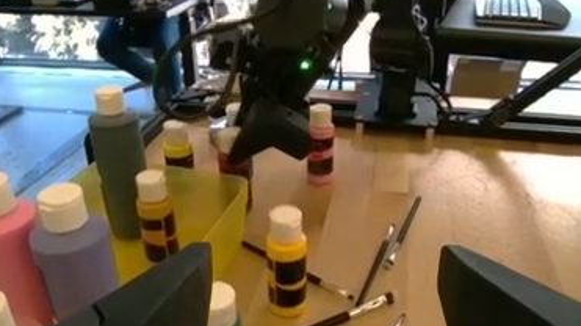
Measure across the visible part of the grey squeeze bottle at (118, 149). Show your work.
Real span ≈ 16.6 cm
Opposite edges: (106, 86), (135, 238)
Span in the image = √((135 - 106)² + (238 - 86)²) = 155 px
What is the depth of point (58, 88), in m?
3.485
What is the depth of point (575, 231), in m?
0.558
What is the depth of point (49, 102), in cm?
325.1
